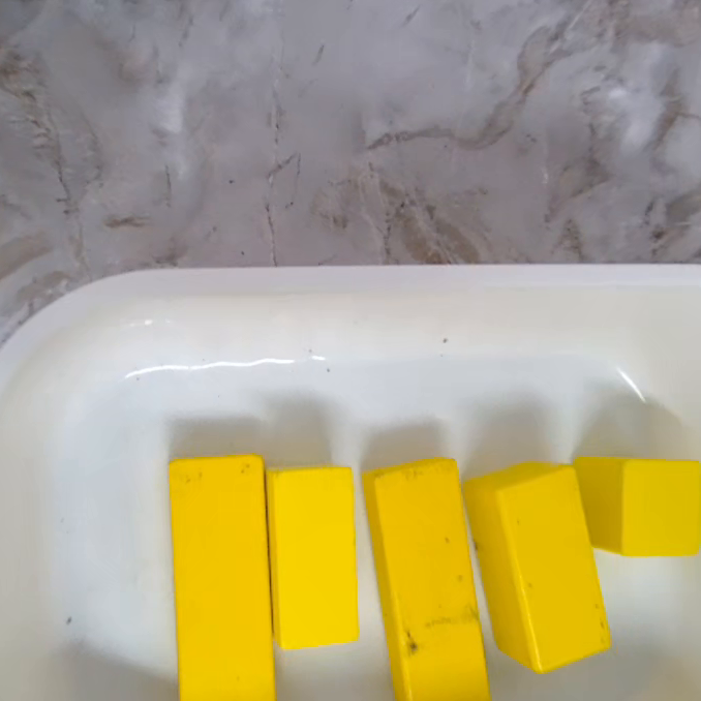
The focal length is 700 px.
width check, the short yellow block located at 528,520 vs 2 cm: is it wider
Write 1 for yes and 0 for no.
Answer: 1
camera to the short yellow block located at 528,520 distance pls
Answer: 216 mm
